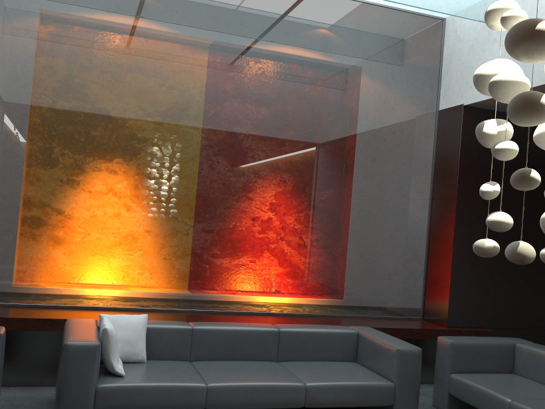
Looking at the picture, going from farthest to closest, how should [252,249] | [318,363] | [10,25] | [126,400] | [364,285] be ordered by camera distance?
[364,285], [252,249], [10,25], [318,363], [126,400]

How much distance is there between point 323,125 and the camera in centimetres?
637

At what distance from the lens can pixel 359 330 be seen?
5296mm

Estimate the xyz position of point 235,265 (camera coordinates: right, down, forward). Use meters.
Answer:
(-0.38, 0.62, 6.05)

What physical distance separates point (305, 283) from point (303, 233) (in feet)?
1.77

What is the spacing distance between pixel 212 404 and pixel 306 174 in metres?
2.87

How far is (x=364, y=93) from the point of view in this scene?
21.4 feet

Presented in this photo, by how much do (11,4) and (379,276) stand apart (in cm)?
460

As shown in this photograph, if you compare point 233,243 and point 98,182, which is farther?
point 233,243

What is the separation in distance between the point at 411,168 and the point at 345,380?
2.97 meters

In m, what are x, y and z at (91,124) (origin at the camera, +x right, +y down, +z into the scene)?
(-1.72, -0.76, 5.61)

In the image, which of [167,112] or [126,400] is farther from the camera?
[167,112]

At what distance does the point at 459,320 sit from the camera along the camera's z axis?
20.8 ft

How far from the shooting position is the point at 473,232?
6401 mm

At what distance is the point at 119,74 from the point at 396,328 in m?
3.73

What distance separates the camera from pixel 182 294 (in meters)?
5.87

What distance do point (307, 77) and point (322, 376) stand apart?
10.5ft

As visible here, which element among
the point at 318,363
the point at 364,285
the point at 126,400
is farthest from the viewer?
the point at 364,285

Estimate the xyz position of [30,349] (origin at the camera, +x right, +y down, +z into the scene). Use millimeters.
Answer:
(-2052, 1232, 4991)

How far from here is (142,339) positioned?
4.56 meters

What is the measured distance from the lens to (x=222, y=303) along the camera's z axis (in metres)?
6.00

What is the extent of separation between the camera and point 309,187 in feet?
20.7

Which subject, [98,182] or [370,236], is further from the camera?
[370,236]
